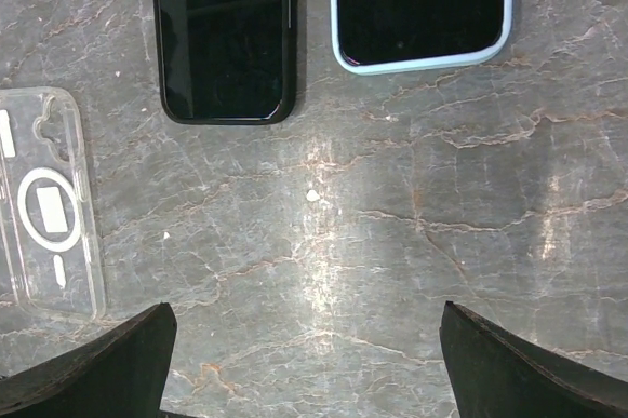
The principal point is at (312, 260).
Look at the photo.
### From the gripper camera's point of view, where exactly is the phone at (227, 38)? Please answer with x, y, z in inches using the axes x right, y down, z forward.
-1.7, -4.3, 9.0

